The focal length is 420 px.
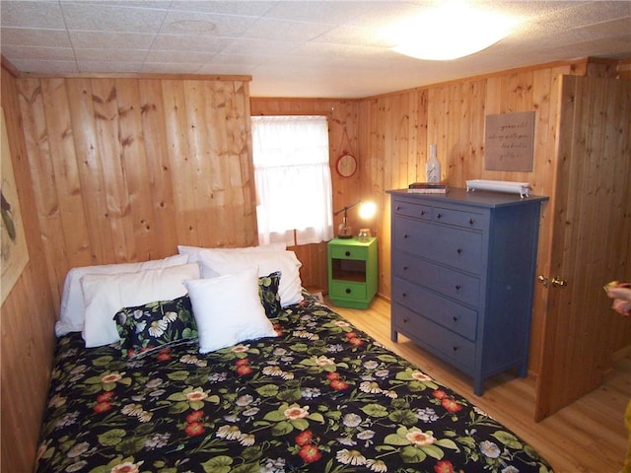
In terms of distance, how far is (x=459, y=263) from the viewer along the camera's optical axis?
2850 mm

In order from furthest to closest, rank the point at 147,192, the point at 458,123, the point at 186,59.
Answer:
the point at 458,123
the point at 147,192
the point at 186,59

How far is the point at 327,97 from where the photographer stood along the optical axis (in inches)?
169

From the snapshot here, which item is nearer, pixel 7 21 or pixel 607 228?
pixel 7 21

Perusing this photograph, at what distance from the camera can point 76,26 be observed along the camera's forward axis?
5.04ft

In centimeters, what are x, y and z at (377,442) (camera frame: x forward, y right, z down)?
(148, 22, 72)

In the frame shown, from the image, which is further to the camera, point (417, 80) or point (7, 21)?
point (417, 80)

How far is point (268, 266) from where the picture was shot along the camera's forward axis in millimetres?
2725

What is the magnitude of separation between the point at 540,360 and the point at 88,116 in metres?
3.04

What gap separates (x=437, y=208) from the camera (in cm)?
297

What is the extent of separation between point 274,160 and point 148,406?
2828mm

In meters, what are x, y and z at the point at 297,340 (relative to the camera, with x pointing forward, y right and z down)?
(2.29, -0.10, 0.56)

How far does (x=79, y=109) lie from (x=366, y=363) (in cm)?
225

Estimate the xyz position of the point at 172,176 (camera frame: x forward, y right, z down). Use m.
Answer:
(2.86, -0.97, -0.40)

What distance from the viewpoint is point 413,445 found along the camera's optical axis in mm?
1463

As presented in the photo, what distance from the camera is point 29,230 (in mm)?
2225

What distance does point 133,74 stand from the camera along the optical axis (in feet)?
8.68

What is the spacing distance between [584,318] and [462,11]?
2.03 m

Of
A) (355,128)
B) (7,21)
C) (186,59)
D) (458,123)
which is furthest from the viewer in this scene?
(355,128)

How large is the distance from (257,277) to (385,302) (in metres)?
2.34

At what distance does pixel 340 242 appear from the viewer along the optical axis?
14.1 ft

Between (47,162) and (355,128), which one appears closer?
(47,162)

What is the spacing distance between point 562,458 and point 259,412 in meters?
1.71
